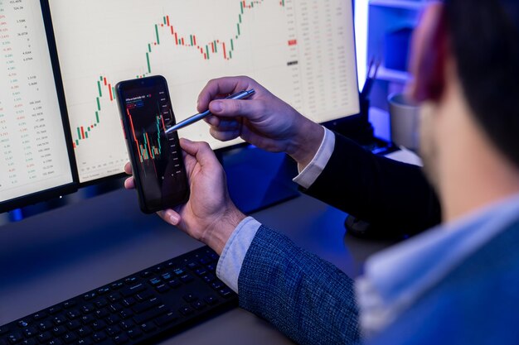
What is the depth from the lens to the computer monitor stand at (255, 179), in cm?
112.2
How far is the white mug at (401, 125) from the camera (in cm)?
122.0
